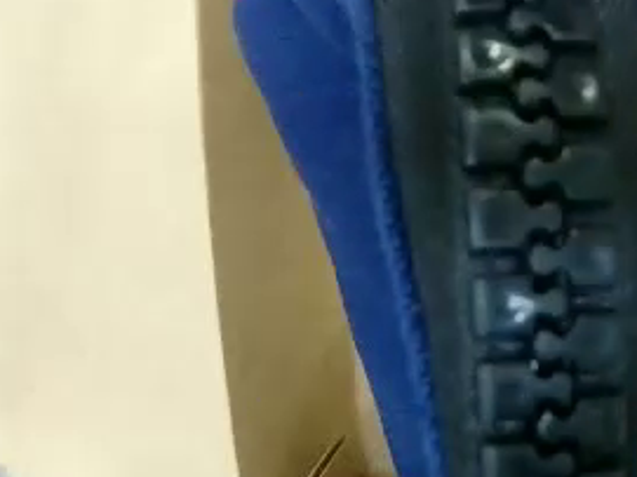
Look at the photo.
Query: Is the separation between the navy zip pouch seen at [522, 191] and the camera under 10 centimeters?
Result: Yes
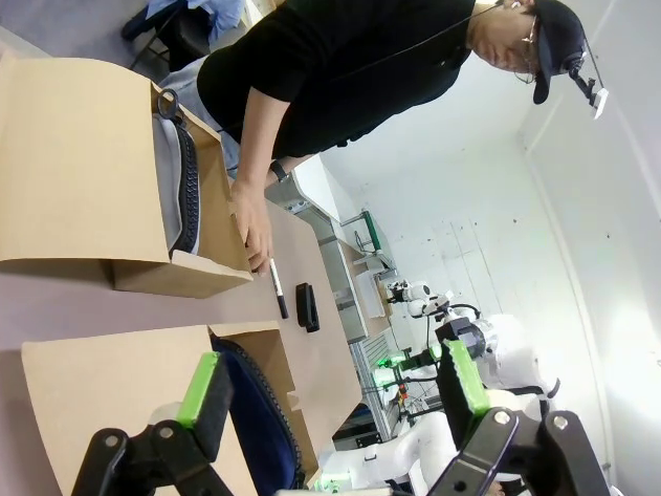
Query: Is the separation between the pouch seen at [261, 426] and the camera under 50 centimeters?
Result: Yes
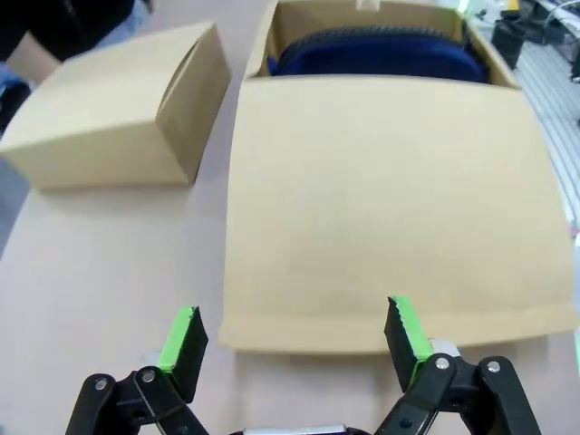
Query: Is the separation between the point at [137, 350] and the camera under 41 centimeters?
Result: Yes
